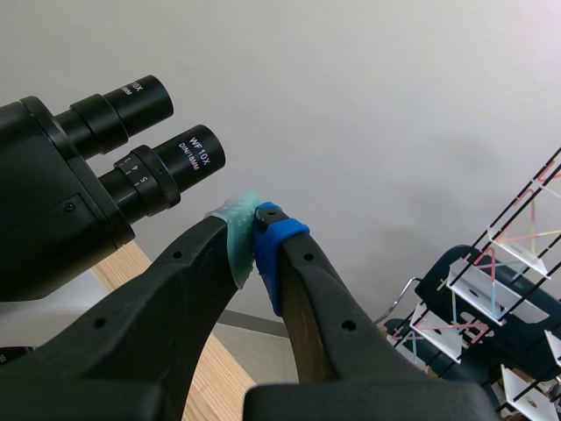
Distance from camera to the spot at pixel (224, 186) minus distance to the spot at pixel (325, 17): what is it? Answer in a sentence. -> Measured from the camera, the spot at pixel (224, 186) sits behind the spot at pixel (325, 17) by 25.2 centimetres.
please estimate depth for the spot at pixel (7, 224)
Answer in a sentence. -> Judging by eye, the spot at pixel (7, 224) is 13.8 centimetres from the camera.
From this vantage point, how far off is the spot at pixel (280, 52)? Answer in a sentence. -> From where the picture was taken, the spot at pixel (280, 52) is about 89.7 centimetres away.
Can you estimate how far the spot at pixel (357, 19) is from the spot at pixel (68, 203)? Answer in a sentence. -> The actual distance between the spot at pixel (68, 203) and the spot at pixel (357, 19) is close to 90.7 centimetres.
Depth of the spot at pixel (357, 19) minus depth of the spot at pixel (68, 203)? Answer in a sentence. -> The spot at pixel (357, 19) is more remote from the camera than the spot at pixel (68, 203) by 71.9 centimetres.
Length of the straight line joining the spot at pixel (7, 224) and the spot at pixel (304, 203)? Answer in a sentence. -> A straight line from the spot at pixel (7, 224) to the spot at pixel (304, 203) would be 105.1 centimetres long.
